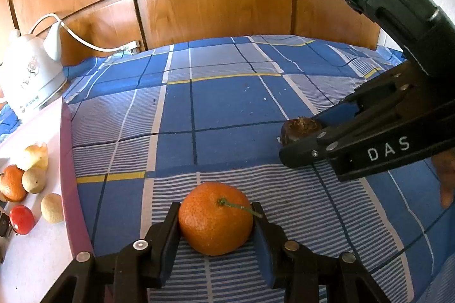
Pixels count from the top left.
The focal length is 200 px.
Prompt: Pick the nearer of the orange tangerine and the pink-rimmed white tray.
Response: the orange tangerine

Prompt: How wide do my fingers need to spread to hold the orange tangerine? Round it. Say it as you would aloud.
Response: four centimetres

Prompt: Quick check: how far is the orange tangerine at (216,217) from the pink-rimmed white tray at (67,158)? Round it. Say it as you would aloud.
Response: fifteen centimetres

